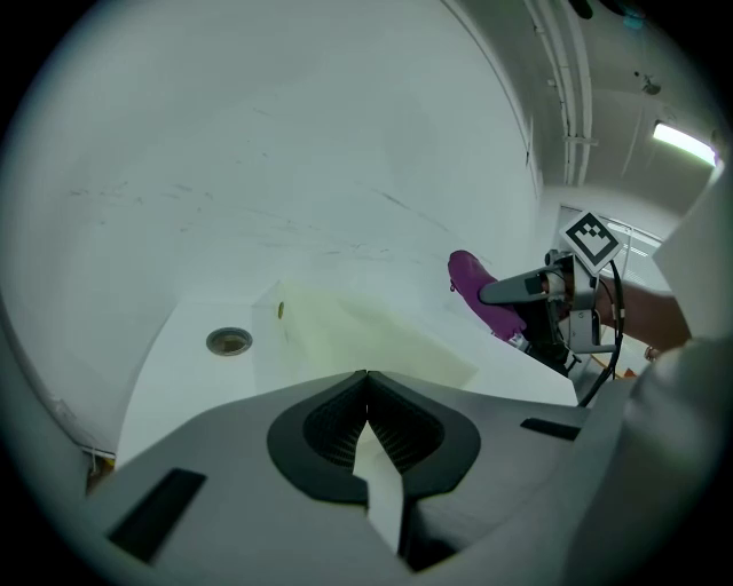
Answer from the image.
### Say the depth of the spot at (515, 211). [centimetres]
105.3 cm

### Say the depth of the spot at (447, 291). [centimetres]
75.1 cm

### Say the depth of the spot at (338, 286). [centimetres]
41.9 cm

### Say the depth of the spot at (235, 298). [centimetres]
29.2 cm

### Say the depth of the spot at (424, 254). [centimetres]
56.1 cm

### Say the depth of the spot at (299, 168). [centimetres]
27.3 cm

